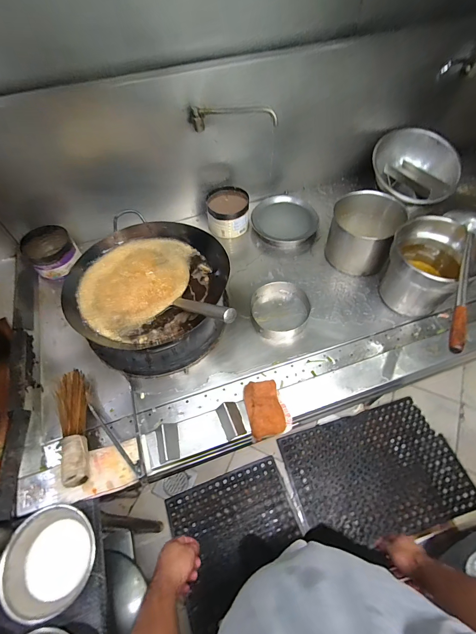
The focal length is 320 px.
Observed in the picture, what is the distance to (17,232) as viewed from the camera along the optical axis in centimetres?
111.7

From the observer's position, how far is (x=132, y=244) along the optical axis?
38.59 inches

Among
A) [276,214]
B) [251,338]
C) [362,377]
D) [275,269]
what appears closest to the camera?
[362,377]

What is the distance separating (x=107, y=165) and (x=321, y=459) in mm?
1496

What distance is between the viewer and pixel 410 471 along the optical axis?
4.594 feet

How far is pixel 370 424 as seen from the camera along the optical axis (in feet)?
4.96

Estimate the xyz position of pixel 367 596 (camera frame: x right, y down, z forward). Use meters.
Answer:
(0.130, 0.281, 0.317)

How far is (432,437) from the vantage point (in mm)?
1483

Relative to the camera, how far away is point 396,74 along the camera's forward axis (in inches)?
46.84

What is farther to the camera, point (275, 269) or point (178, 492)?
point (178, 492)

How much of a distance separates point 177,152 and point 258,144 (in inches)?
11.92

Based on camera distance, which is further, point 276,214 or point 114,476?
point 276,214

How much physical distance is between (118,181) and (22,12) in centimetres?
53.0

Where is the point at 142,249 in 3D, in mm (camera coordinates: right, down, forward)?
(-295, -208, 976)

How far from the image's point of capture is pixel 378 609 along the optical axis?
0.966 feet

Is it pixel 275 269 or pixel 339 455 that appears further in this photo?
pixel 339 455

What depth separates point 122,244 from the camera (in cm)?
97.7

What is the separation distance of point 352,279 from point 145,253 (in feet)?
2.22

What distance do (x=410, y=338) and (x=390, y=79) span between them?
3.270 feet

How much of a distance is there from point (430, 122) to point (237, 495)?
178.3 centimetres

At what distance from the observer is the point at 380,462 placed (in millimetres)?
1426

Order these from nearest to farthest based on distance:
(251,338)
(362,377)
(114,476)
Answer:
(114,476)
(362,377)
(251,338)

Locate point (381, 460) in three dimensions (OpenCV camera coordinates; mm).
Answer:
(651, 649, 1430)
